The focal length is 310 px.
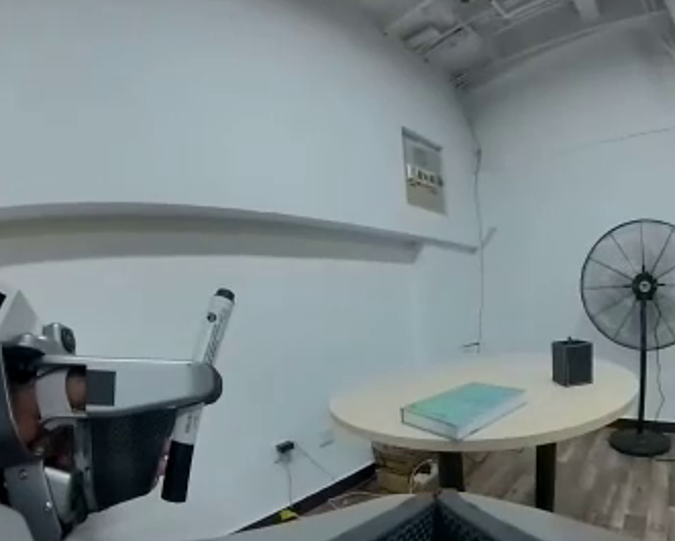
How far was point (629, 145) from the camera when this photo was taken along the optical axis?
4.879ft

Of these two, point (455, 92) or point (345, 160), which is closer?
point (345, 160)

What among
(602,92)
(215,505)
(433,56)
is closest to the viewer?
(215,505)

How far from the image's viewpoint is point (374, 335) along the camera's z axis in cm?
179.4

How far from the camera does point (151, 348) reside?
3.919ft

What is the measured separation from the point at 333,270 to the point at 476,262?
51.08 inches

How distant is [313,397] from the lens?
1.513m

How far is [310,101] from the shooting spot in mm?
1638

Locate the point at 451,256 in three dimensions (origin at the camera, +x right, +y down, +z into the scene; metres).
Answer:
(0.832, -0.127, 2.206)

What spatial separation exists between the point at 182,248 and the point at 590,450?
95.37 inches

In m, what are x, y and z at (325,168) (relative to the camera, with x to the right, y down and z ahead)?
(-0.074, -0.517, 1.628)

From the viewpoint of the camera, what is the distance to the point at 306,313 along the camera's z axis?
5.228 ft

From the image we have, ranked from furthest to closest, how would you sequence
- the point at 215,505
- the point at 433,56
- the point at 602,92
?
the point at 433,56, the point at 602,92, the point at 215,505

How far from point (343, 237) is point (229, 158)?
721 mm

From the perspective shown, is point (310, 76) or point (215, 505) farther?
point (310, 76)

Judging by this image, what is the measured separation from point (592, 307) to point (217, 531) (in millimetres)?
2334

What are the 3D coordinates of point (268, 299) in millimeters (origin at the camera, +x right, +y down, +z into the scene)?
(-326, 127, 1498)

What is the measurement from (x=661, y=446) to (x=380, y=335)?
1900mm

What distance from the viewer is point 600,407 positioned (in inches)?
17.15

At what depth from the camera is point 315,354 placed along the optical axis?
1.572 meters

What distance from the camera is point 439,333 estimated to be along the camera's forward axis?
6.715 feet

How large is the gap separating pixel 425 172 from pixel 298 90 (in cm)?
98.8

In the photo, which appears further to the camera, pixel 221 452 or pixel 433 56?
pixel 433 56
